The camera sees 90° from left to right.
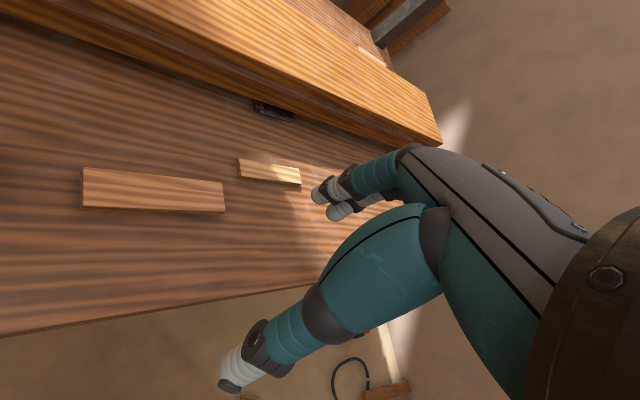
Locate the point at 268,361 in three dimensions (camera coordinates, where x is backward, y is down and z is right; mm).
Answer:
(-102, 51, -16)

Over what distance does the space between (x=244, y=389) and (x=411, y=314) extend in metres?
1.047

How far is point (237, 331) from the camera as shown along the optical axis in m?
1.316

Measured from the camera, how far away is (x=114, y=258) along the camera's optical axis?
0.383 metres

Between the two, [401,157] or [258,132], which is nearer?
[401,157]

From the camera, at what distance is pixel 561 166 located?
56.30 inches

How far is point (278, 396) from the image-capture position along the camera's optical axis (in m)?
1.338

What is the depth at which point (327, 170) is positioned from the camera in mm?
741

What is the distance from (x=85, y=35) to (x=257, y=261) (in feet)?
1.286

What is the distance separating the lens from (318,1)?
103.3 centimetres

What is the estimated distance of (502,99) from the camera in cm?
161.7

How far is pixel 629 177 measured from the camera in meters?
1.274

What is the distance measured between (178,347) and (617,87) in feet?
6.553

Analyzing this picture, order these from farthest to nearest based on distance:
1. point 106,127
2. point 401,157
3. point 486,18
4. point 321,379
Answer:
point 486,18
point 321,379
point 106,127
point 401,157

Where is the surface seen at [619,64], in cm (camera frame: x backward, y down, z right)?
(-131.7, -55.7, 123.0)

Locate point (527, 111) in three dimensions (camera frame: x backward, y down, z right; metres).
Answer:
(-1.537, -0.424, 0.994)

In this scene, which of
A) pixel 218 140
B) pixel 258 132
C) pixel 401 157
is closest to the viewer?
pixel 401 157

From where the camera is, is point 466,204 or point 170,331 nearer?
point 466,204

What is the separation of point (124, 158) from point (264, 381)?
1.196 meters

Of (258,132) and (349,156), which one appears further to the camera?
(349,156)

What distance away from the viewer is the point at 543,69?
150.2 centimetres

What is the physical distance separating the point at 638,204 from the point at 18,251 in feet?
5.924

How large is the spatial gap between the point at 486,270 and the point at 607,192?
1.705 m
